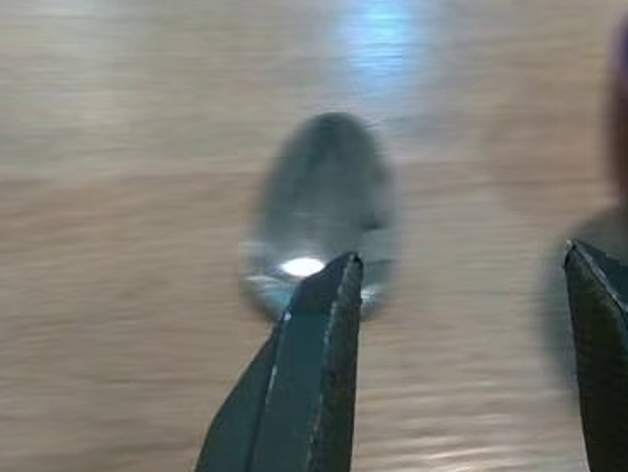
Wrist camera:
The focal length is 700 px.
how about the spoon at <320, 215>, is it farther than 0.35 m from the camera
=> No.
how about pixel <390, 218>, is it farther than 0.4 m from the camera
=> No.
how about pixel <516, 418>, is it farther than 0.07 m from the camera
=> Yes.
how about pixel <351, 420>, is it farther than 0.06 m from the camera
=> Yes.
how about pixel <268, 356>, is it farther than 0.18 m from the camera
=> No.
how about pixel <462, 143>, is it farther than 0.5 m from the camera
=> No.
